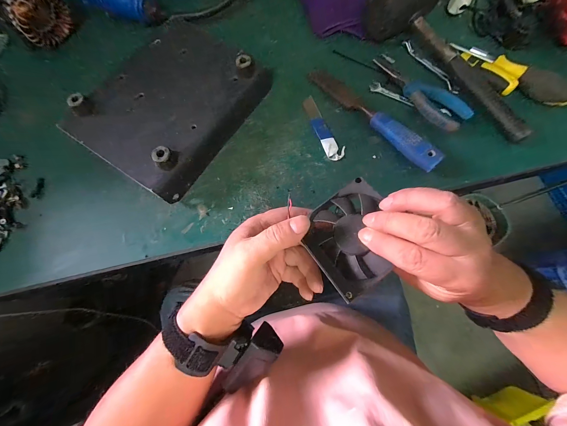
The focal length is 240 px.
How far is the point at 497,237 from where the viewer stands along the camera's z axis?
112.6 centimetres

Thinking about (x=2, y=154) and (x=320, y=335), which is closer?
(x=320, y=335)

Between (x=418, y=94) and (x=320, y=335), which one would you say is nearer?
(x=320, y=335)

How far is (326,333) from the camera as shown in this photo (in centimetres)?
29.4

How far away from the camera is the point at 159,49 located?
33.2 cm

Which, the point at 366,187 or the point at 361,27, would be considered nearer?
the point at 366,187

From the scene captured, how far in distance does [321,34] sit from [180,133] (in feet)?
0.945

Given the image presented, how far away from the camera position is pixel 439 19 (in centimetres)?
41.4

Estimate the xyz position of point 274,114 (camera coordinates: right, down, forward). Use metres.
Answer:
(-0.013, -0.145, 0.352)

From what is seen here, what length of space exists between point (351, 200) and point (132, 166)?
252mm

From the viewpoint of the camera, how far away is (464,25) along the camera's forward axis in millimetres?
400

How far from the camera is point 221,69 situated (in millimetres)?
318

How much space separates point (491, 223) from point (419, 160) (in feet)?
3.762

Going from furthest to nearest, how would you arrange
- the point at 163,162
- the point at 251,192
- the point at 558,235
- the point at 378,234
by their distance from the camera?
1. the point at 558,235
2. the point at 251,192
3. the point at 163,162
4. the point at 378,234

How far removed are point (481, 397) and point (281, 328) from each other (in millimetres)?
1054

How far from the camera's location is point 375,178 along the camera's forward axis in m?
0.324

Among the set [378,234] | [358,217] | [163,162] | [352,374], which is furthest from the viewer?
[163,162]

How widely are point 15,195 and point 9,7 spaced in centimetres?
26.0

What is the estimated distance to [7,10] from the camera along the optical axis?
13.10 inches

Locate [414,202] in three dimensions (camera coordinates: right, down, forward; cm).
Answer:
(9.5, -0.8, 17.4)

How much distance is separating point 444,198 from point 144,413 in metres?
0.299

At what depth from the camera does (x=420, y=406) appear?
0.664 ft

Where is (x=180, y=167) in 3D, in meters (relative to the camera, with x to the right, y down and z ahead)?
(-0.126, -0.055, 0.294)
